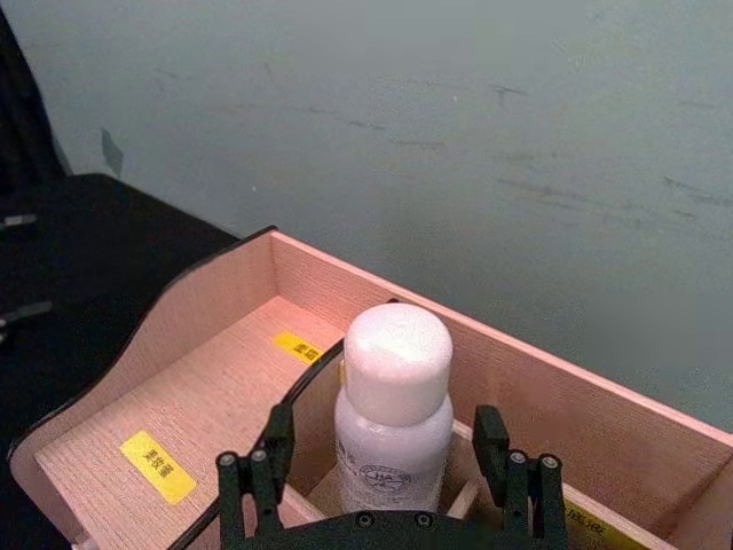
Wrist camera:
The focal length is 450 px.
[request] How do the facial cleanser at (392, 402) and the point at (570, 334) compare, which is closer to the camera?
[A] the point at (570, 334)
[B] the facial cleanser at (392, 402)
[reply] B
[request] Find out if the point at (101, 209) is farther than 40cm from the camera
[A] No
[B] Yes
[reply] B
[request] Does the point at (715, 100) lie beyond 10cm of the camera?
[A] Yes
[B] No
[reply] A
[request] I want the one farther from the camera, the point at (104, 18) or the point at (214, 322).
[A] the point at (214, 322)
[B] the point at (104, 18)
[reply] B
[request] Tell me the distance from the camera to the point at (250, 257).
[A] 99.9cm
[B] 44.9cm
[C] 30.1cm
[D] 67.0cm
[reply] C
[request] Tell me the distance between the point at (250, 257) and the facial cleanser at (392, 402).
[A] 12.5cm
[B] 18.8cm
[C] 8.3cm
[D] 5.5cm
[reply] B
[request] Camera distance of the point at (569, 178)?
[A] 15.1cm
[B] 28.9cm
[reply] B
